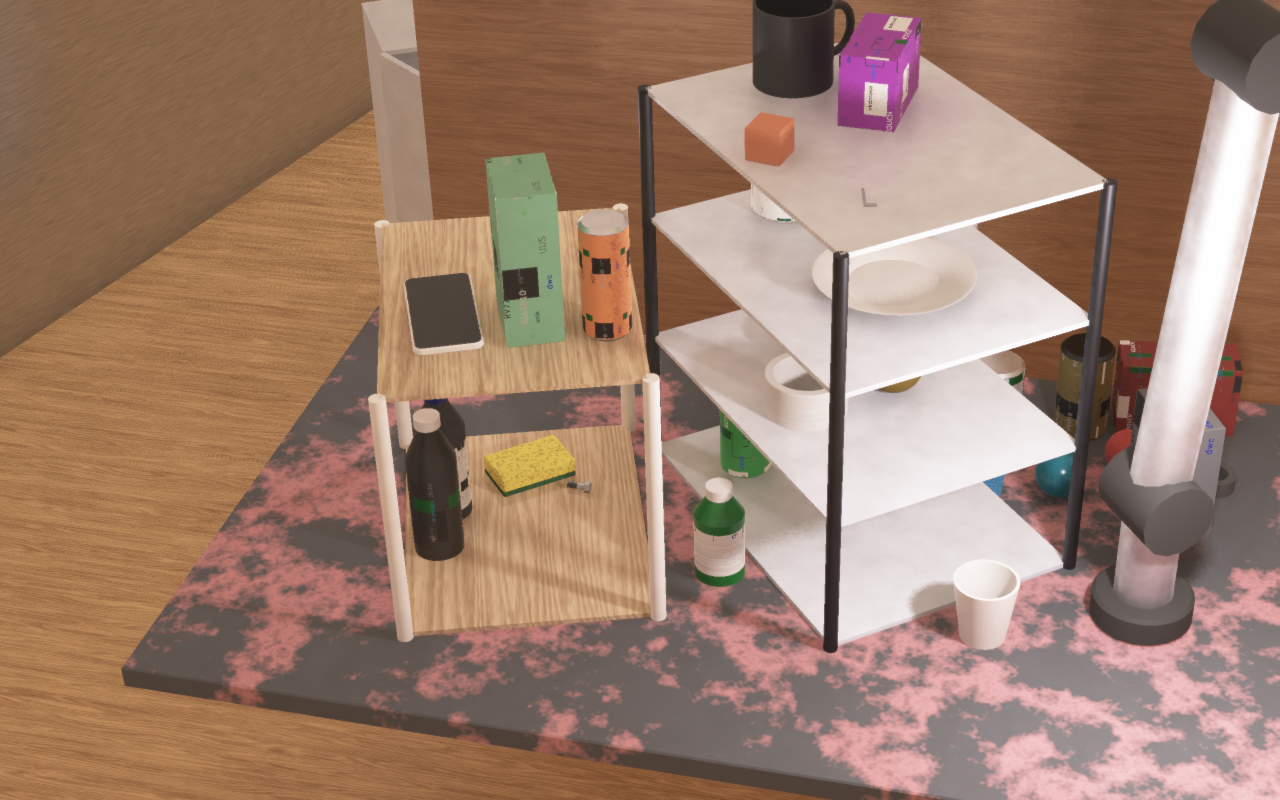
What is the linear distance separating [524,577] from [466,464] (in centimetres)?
16.1

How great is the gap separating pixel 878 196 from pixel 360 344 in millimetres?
966

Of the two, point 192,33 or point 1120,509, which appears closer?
point 1120,509

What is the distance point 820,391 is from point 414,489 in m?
0.472

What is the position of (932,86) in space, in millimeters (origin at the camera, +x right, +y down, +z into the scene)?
(324, -347, 2274)

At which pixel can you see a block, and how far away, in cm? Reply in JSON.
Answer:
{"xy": [769, 139], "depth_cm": 210.9}

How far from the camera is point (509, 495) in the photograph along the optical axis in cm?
247.7

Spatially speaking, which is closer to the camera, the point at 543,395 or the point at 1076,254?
the point at 543,395

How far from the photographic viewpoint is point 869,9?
8.973 ft

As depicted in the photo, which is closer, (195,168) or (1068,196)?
(1068,196)

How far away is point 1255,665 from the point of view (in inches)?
86.25

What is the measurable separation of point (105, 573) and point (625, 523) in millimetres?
1567

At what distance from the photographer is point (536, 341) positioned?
7.133 feet

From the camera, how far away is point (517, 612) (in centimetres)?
229.3

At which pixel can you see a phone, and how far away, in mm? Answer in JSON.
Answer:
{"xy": [443, 314], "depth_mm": 2219}

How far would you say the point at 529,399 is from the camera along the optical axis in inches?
104.93

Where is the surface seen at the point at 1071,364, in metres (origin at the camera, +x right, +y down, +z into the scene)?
(0.524, -0.043, 2.493)

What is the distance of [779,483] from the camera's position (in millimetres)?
2483

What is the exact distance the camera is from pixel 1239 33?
188.3 cm
